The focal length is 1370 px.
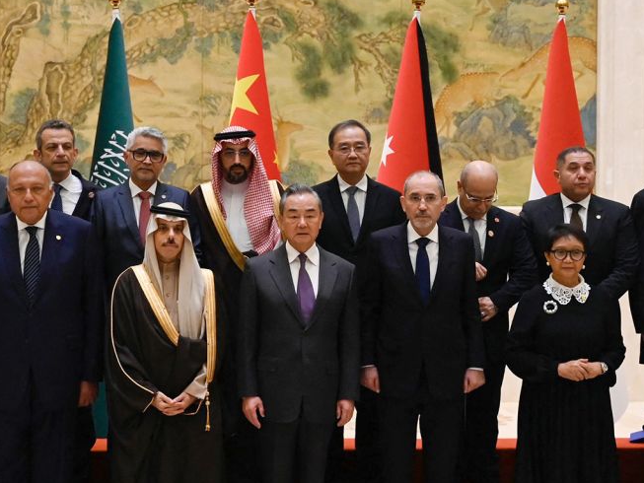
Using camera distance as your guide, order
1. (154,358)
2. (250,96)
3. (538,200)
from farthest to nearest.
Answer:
1. (250,96)
2. (538,200)
3. (154,358)

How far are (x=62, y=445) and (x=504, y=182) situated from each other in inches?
241

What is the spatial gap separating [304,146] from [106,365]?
5369 mm

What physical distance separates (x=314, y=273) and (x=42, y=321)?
42.5 inches

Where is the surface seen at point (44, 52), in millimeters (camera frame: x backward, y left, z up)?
(-10370, 2122, 1449)

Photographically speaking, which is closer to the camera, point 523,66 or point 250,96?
point 250,96

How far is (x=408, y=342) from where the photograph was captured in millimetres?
5455

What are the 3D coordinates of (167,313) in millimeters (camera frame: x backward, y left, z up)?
(-5248, 596, -279)

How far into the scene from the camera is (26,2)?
33.9 feet

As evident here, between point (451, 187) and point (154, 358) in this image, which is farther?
point (451, 187)

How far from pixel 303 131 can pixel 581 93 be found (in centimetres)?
219

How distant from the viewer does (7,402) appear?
5212 mm

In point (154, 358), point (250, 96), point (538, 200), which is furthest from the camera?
point (250, 96)

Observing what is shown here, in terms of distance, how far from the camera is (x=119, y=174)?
287 inches

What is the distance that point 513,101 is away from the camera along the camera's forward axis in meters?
10.7

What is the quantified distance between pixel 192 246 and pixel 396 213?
3.35ft

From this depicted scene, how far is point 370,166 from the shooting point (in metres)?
10.7

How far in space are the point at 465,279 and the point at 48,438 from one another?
1756 millimetres

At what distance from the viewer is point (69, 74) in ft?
34.1

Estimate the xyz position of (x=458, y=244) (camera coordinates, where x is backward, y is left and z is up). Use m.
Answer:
(-5.53, -0.54, -0.01)

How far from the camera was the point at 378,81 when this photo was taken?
10656mm

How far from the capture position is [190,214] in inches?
219
